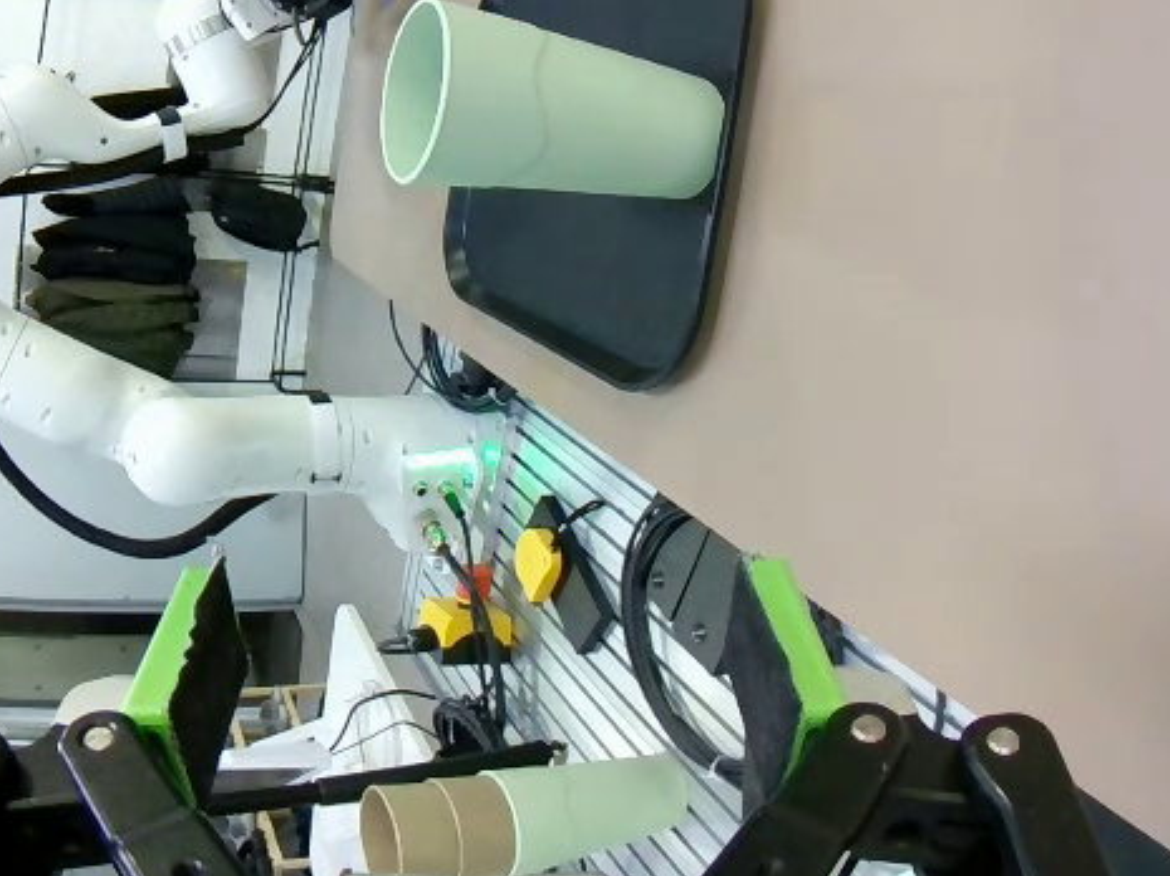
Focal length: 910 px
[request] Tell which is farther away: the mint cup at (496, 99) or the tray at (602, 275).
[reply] The tray.
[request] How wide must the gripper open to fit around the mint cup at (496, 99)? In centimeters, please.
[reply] Approx. 7.4 cm.
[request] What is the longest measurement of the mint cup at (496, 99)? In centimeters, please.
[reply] Approx. 17.1 cm.
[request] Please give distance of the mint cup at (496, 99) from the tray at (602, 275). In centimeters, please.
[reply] Approx. 19.5 cm.
